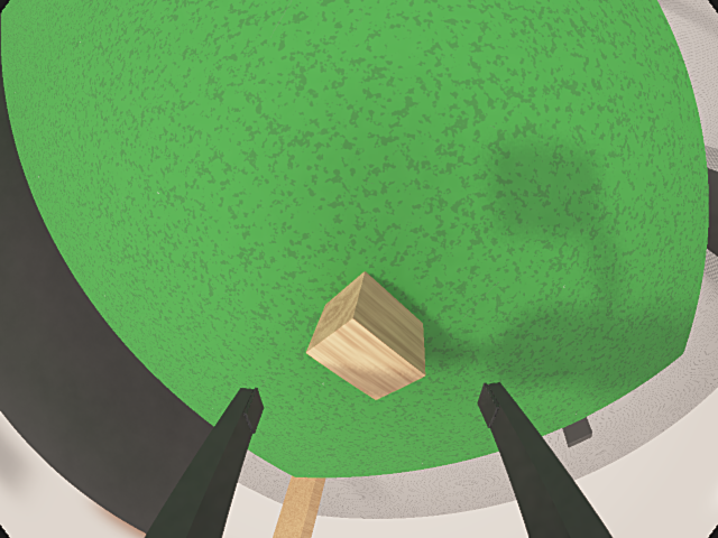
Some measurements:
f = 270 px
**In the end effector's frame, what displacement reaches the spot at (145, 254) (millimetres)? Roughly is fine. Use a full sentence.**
Measured from the fingertips in the gripper frame, the spot at (145, 254) lies 150 mm left, 38 mm up and 69 mm forward.

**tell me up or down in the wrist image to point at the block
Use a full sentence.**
Pointing the TCP at the block means moving it in the image up.

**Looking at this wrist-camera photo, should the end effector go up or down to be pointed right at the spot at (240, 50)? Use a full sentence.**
For the jaws to point directly at the spot at (240, 50), the camera frame direction is up.

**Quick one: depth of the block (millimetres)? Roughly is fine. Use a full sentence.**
The scene depth at the block is 101 mm.

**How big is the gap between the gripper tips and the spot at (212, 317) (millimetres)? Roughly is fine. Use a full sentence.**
Distance from the claw tips to the spot at (212, 317) is estimated at 124 mm.

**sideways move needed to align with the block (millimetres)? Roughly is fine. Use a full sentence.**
Compared with the fingertips, the block sits off to the side by 1 mm left.

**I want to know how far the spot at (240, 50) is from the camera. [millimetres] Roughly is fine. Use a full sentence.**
The spot at (240, 50) has a depth from the camera of 84 mm.

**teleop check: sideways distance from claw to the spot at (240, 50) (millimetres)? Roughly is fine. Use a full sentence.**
Measured sideways from the fingers, the position of the spot at (240, 50) is 56 mm left.

